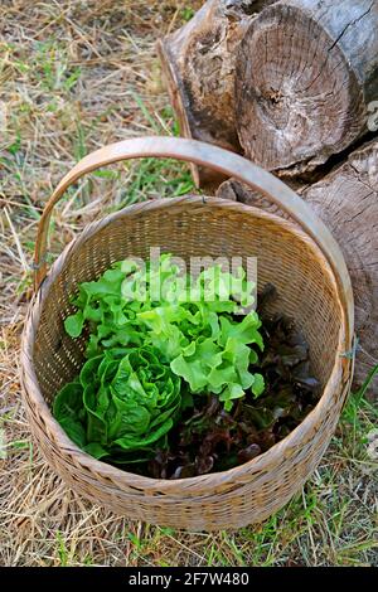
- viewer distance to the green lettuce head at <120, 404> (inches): 53.7
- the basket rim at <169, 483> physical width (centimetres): 34.6
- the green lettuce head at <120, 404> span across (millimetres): 143
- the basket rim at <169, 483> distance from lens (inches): 48.0
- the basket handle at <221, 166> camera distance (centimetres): 120.0
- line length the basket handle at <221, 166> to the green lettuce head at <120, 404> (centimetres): 32.2
